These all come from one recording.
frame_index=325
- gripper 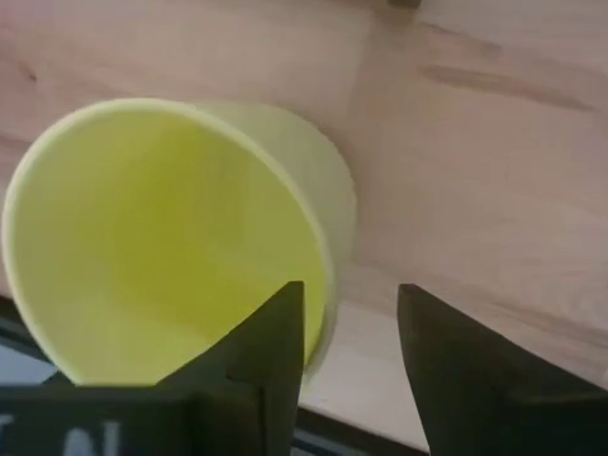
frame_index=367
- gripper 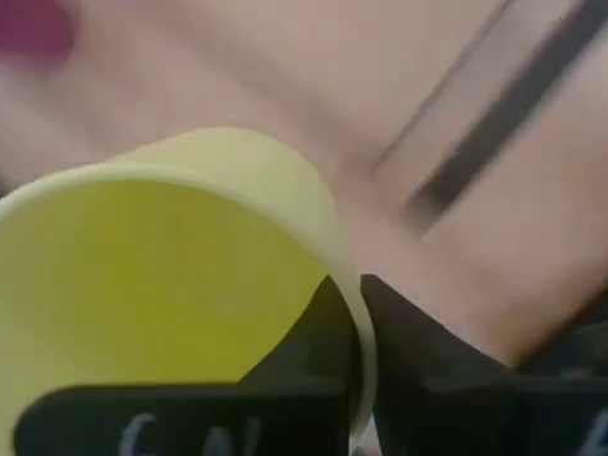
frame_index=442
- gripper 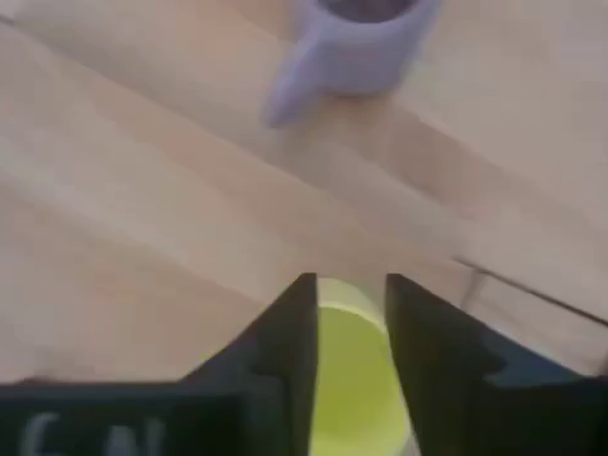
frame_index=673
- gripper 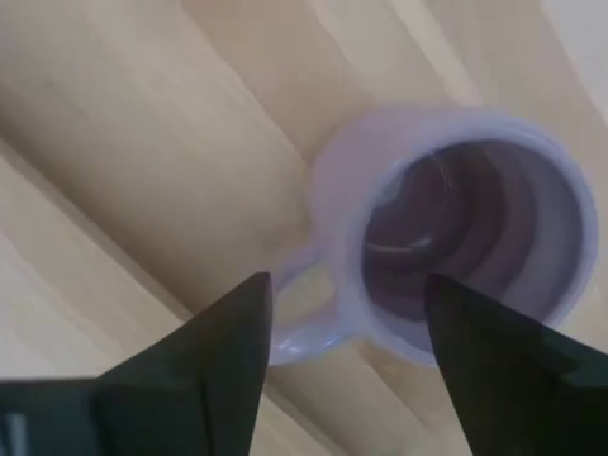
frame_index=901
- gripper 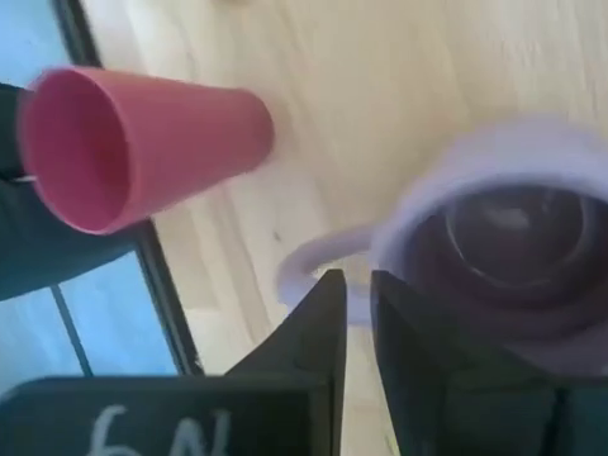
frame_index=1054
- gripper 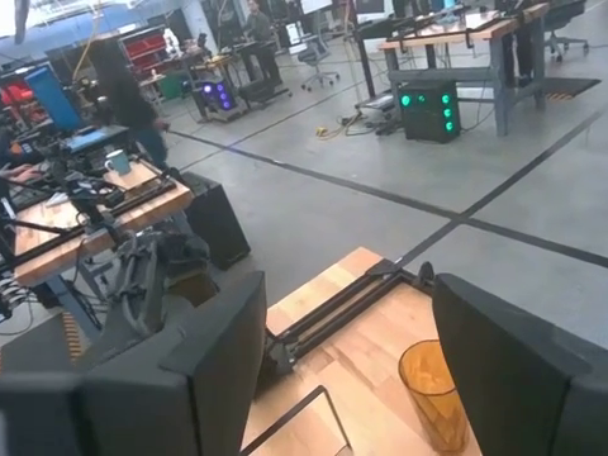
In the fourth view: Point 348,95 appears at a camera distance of 0.199 m.
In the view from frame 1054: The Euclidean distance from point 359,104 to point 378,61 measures 0.602 m.
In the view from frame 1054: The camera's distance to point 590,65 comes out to 4.580 m.
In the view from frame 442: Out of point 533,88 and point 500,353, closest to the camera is point 500,353.
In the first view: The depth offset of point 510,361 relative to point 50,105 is -0.122 m.
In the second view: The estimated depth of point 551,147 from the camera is 0.280 m.
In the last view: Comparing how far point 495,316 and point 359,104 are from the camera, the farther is point 359,104.
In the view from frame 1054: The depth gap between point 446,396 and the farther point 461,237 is 2.098 m.
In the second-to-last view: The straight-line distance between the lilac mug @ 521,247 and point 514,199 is 0.023 m.
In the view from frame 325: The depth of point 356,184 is 0.168 m.
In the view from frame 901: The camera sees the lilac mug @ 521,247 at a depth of 0.194 m.
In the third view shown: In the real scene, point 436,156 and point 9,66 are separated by 0.310 m, point to point.
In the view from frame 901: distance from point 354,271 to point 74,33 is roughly 0.293 m
